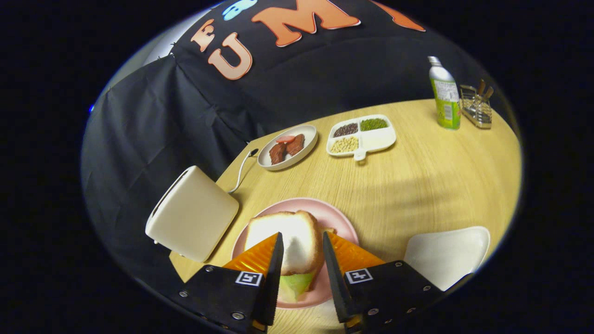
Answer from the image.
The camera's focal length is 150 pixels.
- depth of pixel [340, 257]: 3.6 in.
- the cream toaster at pixel [192, 213] distance from lens: 9.7 in.
- depth excess of pixel [327, 180] over the leafy greens at pixel [293, 285]: 6.1 in.
- estimated depth of the pink plate at pixel [341, 220]: 7.1 in.
